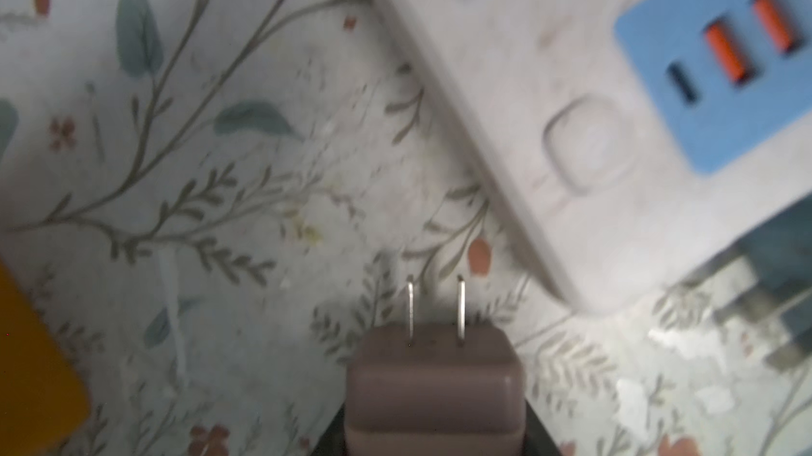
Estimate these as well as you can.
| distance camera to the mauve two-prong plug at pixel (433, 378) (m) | 0.07 |
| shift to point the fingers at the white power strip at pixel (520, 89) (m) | 0.02 to the right / 0.08 up |
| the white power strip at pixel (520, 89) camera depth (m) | 0.06 |
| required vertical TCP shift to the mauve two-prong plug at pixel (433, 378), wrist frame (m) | 0.03 up |
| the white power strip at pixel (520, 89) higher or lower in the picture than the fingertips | higher |
